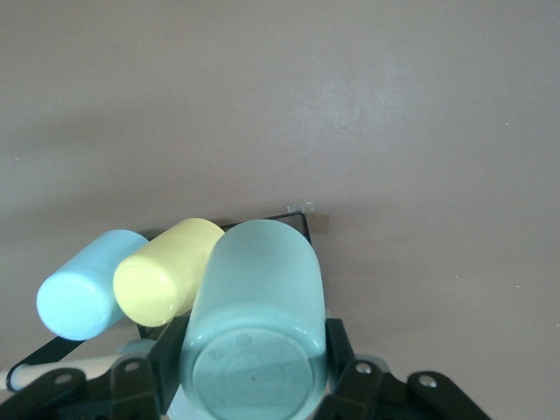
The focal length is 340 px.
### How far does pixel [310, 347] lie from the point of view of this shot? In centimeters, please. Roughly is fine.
12

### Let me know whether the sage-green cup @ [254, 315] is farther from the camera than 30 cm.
Nope

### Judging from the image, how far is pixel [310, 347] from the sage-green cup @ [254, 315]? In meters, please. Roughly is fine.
0.02

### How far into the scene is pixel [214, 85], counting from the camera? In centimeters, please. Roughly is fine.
38

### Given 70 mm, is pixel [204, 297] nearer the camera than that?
Nope

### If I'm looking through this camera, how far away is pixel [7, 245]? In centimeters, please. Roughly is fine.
42

